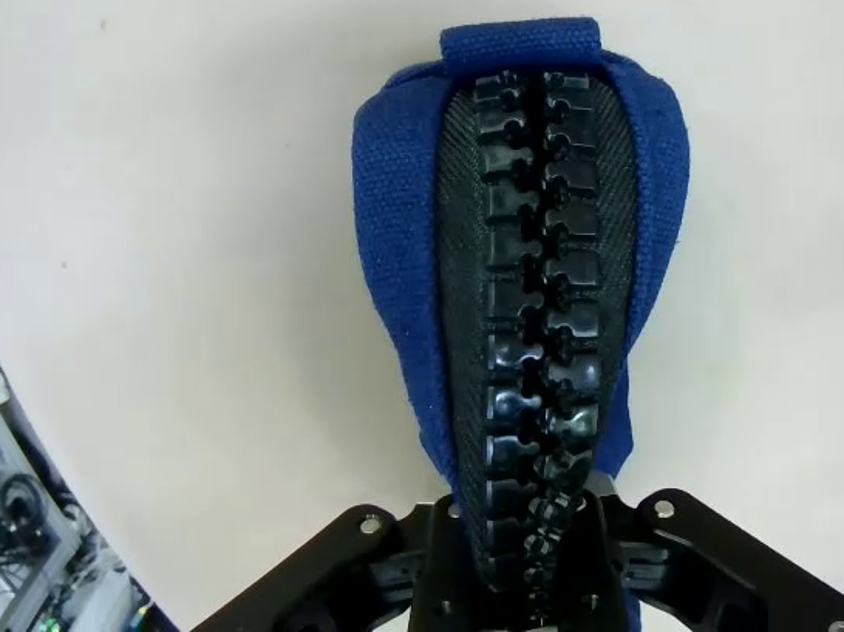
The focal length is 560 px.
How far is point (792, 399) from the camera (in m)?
0.213
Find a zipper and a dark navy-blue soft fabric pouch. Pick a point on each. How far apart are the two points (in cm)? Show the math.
Zipper: pixel (538, 136), depth ≈ 7.8 cm
Dark navy-blue soft fabric pouch: pixel (398, 125), depth ≈ 8.3 cm
Offset across the image ≈ 2.1 cm
Depth offset = 8.3 - 7.8 = 0.5 cm
Straight-line distance = √(offset across the image² + depth offset²) = √(2.1² + 0.5²) = 2.2 cm
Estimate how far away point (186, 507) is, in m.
0.234
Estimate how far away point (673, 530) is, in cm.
9.1
